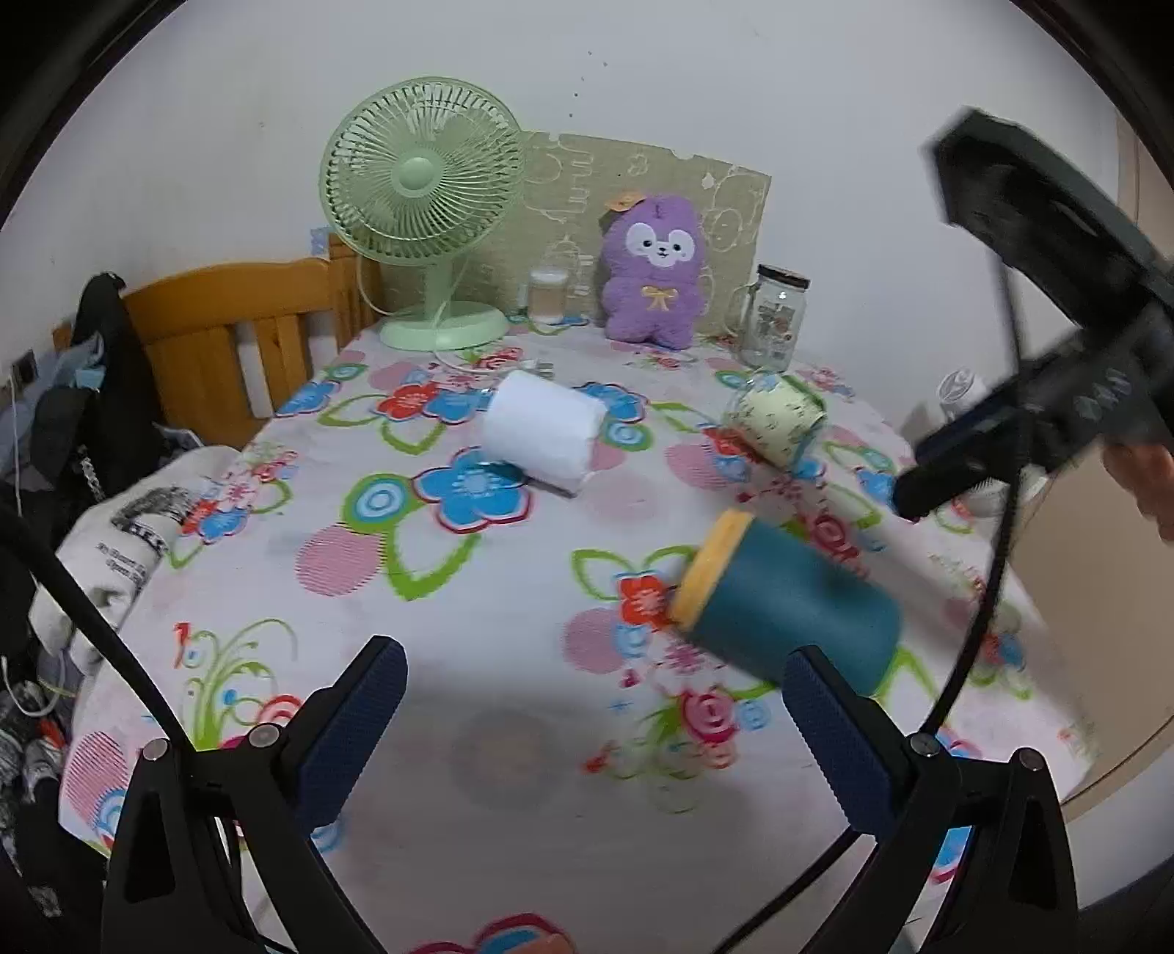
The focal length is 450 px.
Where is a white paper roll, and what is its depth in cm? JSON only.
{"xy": [544, 430], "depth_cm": 27.1}
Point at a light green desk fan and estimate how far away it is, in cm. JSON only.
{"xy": [426, 213], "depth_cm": 35.5}
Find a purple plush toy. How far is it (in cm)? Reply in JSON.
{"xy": [657, 268], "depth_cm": 51.1}
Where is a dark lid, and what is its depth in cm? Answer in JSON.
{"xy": [783, 277], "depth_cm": 47.6}
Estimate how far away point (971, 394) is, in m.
0.549
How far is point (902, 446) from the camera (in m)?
0.457
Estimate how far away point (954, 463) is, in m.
0.117
